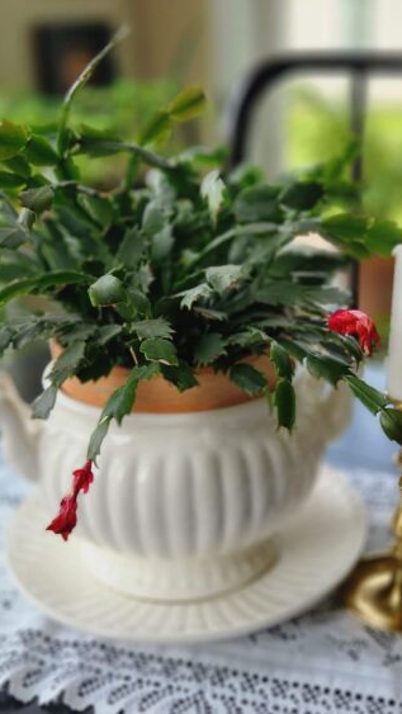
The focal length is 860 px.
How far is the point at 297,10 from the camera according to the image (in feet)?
8.02

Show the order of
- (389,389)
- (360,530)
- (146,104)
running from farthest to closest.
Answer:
(146,104) > (360,530) > (389,389)

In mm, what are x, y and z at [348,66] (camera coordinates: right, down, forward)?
(224, -443, 1300)

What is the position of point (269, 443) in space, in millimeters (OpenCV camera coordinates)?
(45, 57, 568)

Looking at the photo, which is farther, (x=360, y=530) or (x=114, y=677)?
(x=360, y=530)

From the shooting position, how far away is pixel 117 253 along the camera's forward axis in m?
0.57

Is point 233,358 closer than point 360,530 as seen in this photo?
Yes

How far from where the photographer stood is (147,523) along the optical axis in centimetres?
57

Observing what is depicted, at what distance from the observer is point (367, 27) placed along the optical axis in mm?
2367

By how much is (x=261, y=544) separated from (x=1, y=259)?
285mm

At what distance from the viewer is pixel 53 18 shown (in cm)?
229

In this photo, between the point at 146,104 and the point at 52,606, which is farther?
the point at 146,104

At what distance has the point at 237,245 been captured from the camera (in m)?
0.59

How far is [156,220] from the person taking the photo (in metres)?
0.58

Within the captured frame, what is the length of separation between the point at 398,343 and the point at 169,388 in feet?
0.48

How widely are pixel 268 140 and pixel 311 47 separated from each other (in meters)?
0.29

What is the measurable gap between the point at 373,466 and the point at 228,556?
0.27 metres

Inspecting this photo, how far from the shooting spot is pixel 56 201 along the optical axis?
0.58 m

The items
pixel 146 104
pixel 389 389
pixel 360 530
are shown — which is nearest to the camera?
pixel 389 389

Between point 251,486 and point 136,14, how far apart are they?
2299mm

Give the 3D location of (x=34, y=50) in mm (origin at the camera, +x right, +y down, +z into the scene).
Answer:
(-425, -790, 2251)

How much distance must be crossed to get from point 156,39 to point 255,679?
229 cm

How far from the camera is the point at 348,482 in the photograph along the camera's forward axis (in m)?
0.80
